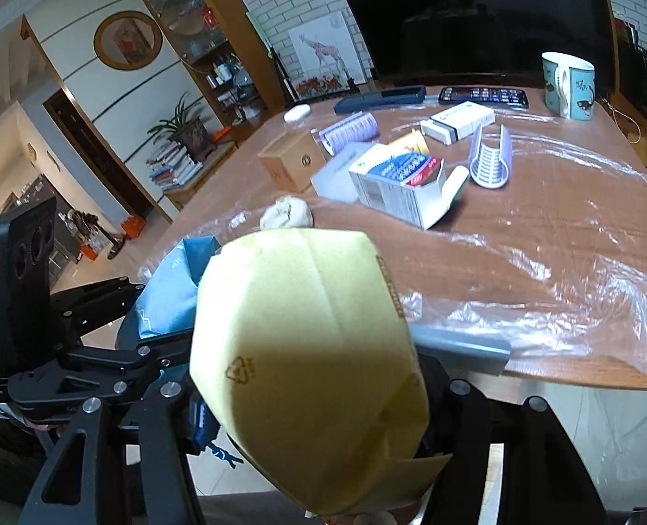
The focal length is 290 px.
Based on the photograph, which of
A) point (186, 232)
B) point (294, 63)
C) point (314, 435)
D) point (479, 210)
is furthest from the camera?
point (294, 63)

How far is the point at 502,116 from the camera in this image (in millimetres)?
291

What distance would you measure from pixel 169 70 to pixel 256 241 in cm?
225.1

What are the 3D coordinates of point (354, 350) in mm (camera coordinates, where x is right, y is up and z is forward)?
(7, -20, 63)

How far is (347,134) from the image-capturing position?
33.6 centimetres

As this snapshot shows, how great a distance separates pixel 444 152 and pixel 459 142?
28 mm

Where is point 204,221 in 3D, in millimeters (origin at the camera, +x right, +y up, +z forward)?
(-175, 61, 394)

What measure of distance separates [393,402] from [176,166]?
1792 millimetres

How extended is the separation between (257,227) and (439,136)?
242 mm

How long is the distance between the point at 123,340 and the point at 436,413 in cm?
17.9

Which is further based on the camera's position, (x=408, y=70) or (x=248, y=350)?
(x=408, y=70)

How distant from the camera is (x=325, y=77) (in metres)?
1.348

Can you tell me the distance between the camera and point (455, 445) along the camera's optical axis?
0.181 feet

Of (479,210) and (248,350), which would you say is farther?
(479,210)

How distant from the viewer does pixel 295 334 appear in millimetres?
62

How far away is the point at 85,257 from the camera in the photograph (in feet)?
10.893

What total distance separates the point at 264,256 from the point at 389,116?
0.406 meters

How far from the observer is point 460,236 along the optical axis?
0.692 ft

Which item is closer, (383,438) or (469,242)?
(383,438)

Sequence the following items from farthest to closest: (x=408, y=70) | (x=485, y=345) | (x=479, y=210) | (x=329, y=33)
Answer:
(x=329, y=33) → (x=408, y=70) → (x=479, y=210) → (x=485, y=345)

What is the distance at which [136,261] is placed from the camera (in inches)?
91.80

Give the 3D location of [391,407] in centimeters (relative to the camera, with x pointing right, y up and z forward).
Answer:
(1.7, -3.5, 6.2)

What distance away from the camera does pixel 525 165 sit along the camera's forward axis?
0.743 ft
